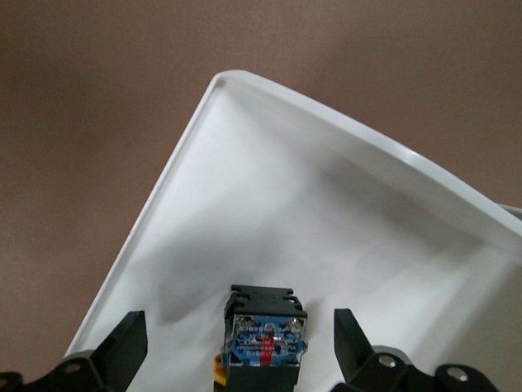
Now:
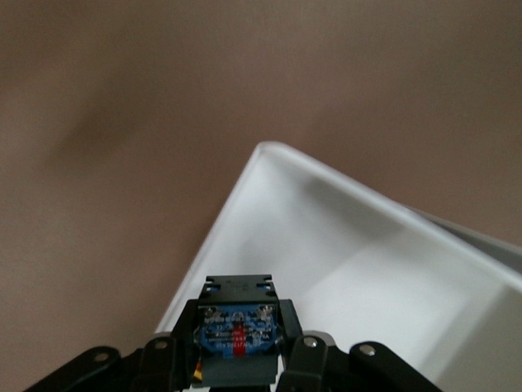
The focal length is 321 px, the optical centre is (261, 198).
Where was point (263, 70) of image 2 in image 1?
[237, 22]
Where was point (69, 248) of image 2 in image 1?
[9, 224]
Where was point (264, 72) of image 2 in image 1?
[238, 24]
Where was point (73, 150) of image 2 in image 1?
[13, 108]
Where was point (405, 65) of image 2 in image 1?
[397, 23]
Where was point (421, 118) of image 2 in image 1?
[413, 84]
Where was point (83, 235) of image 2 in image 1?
[26, 209]
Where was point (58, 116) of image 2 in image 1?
out of view
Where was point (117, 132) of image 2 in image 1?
[66, 88]
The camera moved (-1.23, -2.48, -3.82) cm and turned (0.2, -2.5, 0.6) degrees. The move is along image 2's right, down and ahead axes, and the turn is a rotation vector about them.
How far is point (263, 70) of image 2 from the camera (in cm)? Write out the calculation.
In image 1: (237, 22)
Lens distortion: small
Without the rotation = (237, 22) rotated by (-0.2, 2.5, -0.6) degrees = (249, 24)
Shift in y = 24 - 70 = -46 px
Pixels from centre = 24 - 198 = -174 px
Depth = (focal length * move down - pixels from centre * move ahead) / shift = (321 * (-2.48) - (-174) * (-3.82)) / (-46) = (-796.08 - 664.68) / (-46) = -1460.76 / (-46) = 31.8 cm
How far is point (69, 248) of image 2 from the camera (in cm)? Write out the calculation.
In image 1: (9, 224)
Lens distortion: small
Without the rotation = (9, 224) rotated by (-0.2, 2.5, -0.6) degrees = (31, 227)
Shift in x = 31 - 69 = -38 px
Pixels from centre = 31 - 261 = -230 px
Depth = (focal length * move right - pixels from centre * move ahead) / shift = (321 * (-1.23) - (-230) * (-3.82)) / (-38) = (-394.83 - 878.6) / (-38) = -1273.43 / (-38) = 33.5 cm
